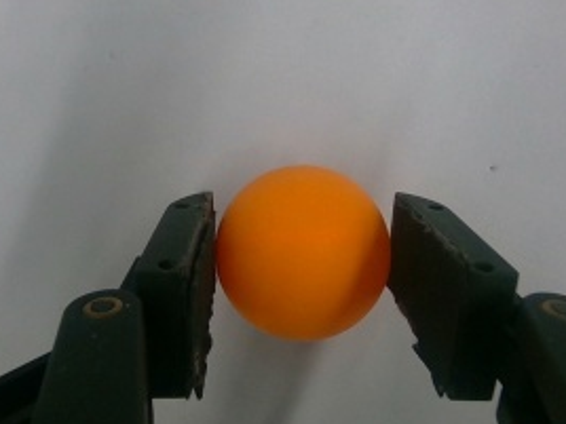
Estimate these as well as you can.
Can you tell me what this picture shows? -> A bright orange ball sits between two dark gripper jaws above a plain, pale surface.
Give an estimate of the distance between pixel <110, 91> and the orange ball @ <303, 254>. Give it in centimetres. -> 9.3 cm
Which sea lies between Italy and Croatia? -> The Adriatic Sea
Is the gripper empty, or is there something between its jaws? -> Something is between its jaws
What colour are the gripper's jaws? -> The gripper's jaws are black or very dark.
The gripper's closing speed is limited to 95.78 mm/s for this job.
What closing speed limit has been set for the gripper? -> 95.78 mm/s
